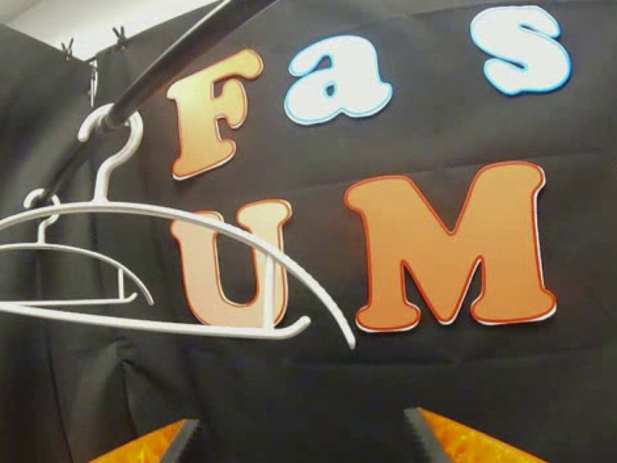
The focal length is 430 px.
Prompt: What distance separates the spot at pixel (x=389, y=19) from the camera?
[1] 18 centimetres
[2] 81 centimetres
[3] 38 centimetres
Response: [2] 81 centimetres

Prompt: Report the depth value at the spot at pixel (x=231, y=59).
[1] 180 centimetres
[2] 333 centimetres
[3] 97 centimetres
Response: [3] 97 centimetres

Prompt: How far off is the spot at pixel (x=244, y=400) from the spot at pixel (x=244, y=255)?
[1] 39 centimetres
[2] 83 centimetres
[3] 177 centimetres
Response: [1] 39 centimetres

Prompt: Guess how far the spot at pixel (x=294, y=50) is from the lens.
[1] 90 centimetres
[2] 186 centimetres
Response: [1] 90 centimetres

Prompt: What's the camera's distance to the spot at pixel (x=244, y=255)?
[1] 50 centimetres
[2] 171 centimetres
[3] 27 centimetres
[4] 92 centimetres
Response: [4] 92 centimetres

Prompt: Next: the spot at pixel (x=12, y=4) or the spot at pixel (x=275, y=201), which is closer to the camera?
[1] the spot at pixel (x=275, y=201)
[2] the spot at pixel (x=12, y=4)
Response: [1] the spot at pixel (x=275, y=201)

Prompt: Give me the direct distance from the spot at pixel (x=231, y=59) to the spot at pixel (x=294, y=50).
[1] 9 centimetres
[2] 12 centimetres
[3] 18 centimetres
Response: [3] 18 centimetres

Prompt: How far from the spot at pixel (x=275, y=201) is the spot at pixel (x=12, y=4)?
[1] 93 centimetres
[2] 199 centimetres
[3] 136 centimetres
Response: [2] 199 centimetres

